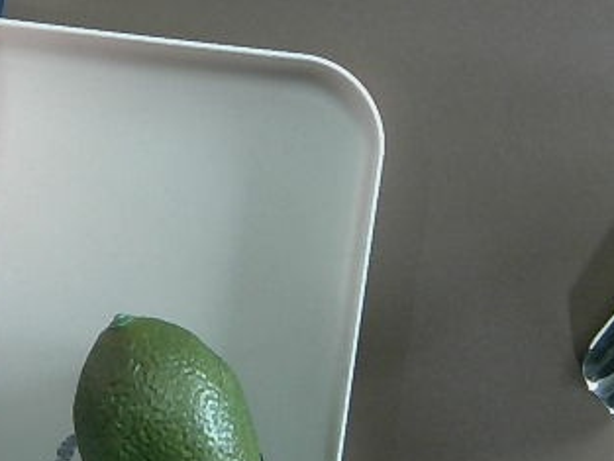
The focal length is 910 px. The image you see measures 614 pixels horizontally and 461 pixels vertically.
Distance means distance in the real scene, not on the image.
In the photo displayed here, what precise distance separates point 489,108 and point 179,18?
128 millimetres

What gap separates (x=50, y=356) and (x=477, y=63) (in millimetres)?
212

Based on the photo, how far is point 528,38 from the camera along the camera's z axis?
0.35m

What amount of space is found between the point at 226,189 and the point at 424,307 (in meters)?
0.09

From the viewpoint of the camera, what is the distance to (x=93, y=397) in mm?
332

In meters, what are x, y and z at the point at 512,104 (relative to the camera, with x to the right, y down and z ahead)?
(0.080, -0.049, 0.358)

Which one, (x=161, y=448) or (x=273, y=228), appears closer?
(x=161, y=448)

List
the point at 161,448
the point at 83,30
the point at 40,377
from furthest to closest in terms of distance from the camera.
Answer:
the point at 40,377 → the point at 83,30 → the point at 161,448

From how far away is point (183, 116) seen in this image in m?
0.36

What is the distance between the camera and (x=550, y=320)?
0.37 meters

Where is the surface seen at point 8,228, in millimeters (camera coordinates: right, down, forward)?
(-125, 0, 372)

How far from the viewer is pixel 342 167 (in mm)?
362

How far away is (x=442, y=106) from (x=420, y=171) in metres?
0.03

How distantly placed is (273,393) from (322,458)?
1.30 inches

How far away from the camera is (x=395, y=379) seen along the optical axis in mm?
379

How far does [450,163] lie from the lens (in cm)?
36.3

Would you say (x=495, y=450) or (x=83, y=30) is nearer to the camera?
(x=83, y=30)

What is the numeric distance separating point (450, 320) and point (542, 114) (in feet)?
0.29

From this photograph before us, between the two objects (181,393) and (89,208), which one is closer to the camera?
(181,393)

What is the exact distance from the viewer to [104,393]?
0.33m

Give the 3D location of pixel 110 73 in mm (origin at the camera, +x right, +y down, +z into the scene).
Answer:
(-80, -63, 359)

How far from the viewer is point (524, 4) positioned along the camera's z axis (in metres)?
0.35

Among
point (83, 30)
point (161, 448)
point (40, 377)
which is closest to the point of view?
point (161, 448)
